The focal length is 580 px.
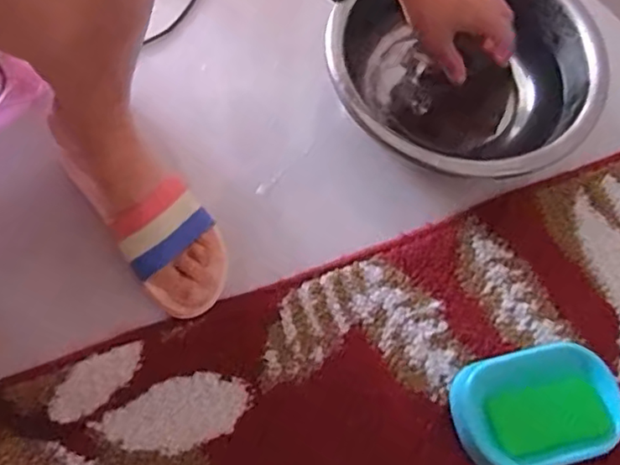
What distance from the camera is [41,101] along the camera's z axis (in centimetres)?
63.8

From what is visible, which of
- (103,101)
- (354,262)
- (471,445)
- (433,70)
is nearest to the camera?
(103,101)

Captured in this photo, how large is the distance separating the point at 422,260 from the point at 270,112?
26.6 centimetres

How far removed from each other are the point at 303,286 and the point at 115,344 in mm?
195

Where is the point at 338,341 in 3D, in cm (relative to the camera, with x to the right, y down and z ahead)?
(2.8, 10.7, 58.1)

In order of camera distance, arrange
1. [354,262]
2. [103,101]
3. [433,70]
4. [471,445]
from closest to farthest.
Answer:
[103,101], [471,445], [354,262], [433,70]

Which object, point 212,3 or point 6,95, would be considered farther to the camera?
point 212,3

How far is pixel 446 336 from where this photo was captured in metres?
0.589

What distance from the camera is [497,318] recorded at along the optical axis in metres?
0.600

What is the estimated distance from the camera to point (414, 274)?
1.998 feet

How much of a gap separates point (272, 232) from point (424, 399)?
0.248 m

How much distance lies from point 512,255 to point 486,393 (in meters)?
0.155

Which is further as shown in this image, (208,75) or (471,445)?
(208,75)

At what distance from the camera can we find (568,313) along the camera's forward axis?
611mm

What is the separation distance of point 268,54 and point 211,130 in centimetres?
12.3

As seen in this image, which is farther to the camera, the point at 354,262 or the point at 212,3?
the point at 212,3

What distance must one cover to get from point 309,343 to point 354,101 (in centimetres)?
24.7

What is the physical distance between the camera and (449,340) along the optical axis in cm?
58.7

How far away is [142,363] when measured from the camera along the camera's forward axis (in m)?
0.559

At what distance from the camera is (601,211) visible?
0.649 metres

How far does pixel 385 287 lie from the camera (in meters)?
0.601

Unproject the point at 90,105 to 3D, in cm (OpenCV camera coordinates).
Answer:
(-17.4, -10.1, 44.9)

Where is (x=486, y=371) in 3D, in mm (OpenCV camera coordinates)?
(164, 129, 556)
